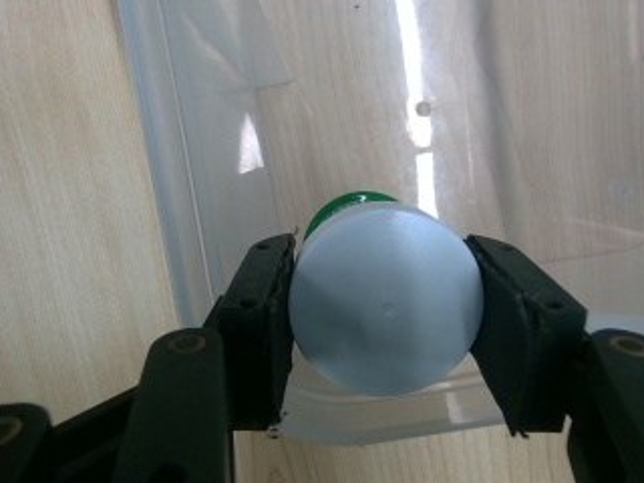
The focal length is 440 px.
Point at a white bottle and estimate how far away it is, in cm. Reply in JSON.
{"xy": [383, 306], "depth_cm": 8.4}
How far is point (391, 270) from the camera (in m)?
0.083
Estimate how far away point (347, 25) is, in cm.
17.6
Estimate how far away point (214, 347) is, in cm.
6.8
